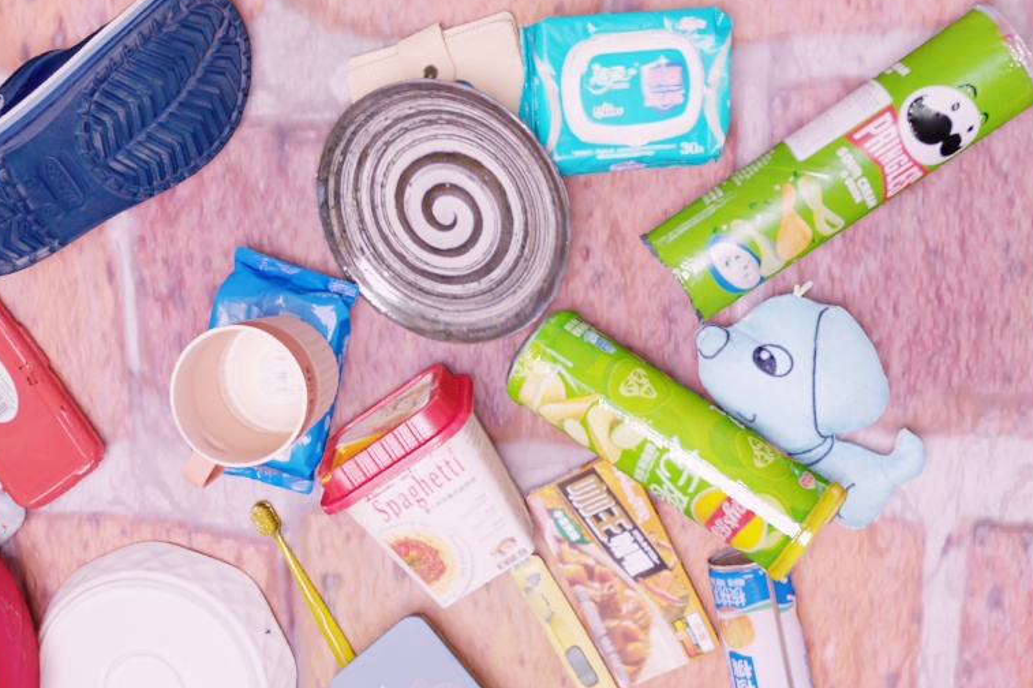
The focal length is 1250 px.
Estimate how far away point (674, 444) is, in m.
0.760
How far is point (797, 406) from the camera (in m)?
0.781
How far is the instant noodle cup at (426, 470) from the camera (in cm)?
83.1
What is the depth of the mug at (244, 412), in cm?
78.0
